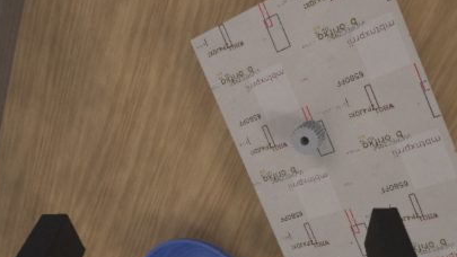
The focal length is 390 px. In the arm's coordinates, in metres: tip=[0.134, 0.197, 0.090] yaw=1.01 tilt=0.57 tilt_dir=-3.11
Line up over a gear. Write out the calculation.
Gear: pixel (313, 134)
Spot straight below the gripper: (331, 117)
Offset right in the image ≈ -0.009 m
Offset up in the image ≈ -0.009 m
Image right, in the arm's axes = (cos(yaw), sin(yaw)) = (cos(1.01), sin(1.01)) = (0.532, 0.847)
Image up, in the arm's axes = (-sin(yaw), cos(yaw)) = (-0.847, 0.532)
Move = offset right × image right + offset up × image up = -0.009 × (0.532, 0.847) + (-0.009) × (-0.847, 0.532) = (0.003, -0.012) m
New position = tip + move = (0.134, 0.197) + (0.003, -0.012) = (0.137, 0.185) m
Distance to move = √(0.003² + (-0.012)²) = 0.012 m
Lined up to begin with (within 0.02 m)? 0.012 < 0.02, so yes
